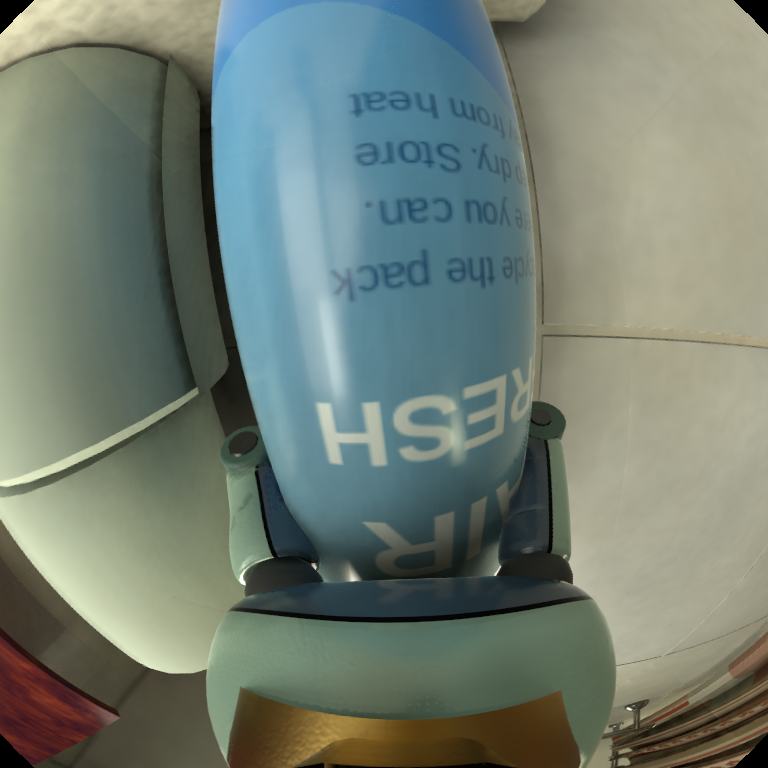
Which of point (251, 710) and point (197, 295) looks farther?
point (197, 295)

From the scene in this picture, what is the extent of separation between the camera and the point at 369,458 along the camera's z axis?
34 millimetres

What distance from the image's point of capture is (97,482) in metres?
0.050

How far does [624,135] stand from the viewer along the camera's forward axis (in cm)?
5.7

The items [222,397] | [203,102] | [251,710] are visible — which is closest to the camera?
[251,710]

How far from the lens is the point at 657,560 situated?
10.9 cm

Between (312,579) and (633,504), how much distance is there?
0.465 ft

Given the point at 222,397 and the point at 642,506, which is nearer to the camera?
the point at 642,506

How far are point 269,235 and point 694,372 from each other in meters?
0.139

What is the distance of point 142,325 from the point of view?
0.182 ft

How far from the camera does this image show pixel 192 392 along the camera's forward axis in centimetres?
7.3

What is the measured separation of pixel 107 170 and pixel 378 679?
97 millimetres

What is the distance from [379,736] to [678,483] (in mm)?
158

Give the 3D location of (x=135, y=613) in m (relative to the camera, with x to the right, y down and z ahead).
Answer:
(-0.077, 0.071, 0.056)

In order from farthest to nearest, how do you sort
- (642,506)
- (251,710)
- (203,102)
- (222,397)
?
(222,397) → (642,506) → (203,102) → (251,710)

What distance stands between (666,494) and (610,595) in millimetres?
87

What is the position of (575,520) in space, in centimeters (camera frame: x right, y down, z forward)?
(8.8, 6.3, 11.5)

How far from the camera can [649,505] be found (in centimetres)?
10.1

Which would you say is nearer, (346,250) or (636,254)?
(346,250)

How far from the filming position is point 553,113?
63mm

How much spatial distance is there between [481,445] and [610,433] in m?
0.098

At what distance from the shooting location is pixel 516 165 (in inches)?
1.12

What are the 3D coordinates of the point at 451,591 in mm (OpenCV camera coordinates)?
(8, 24, 30)
